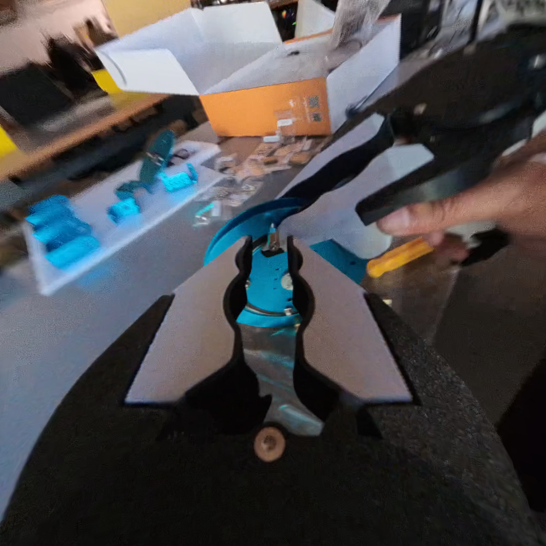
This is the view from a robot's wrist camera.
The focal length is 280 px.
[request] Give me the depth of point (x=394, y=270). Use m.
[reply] I'd estimate 0.258 m.
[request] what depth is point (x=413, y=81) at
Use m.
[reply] The depth is 0.154 m.
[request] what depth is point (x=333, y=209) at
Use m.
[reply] Its depth is about 0.144 m.
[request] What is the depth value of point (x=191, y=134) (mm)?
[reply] I'd estimate 670 mm.
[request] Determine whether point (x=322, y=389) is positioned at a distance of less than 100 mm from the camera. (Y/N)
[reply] Y
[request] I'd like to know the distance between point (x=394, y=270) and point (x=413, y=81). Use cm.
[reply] Estimated: 15.3 cm.
